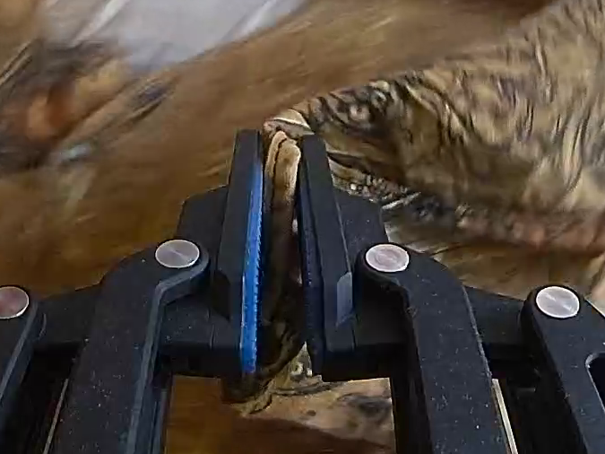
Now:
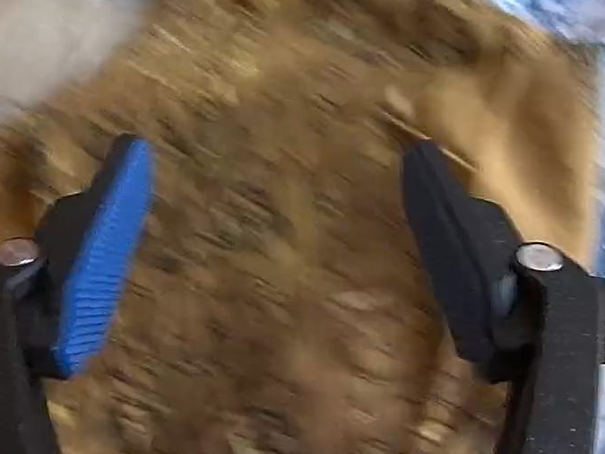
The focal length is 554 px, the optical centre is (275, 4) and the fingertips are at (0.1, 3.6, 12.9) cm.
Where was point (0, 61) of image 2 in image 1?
[170, 19]
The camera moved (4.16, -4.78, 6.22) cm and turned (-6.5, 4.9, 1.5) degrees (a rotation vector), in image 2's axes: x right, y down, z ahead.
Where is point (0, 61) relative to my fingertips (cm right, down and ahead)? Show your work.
Same point in image 1: (170, 19)
Lens distortion: too large to triangulate
Depth by eye: about 22.4 cm
Right of the camera: about -12.3 cm
Down from the camera: about 2.6 cm
Offset = (right, down, depth) - fingertips = (-12.3, 2.6, 22.4) - (0.1, 3.6, 12.9) = (-12.4, -1.0, 9.5) cm
Would closing now pinch that exact spot? no
